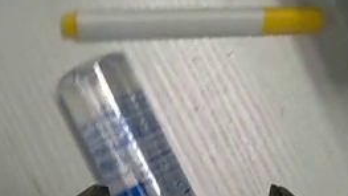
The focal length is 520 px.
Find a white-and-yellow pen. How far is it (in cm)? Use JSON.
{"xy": [196, 21], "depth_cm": 24.7}
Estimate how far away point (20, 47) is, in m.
0.23
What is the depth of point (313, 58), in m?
0.26
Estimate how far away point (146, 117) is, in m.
0.23
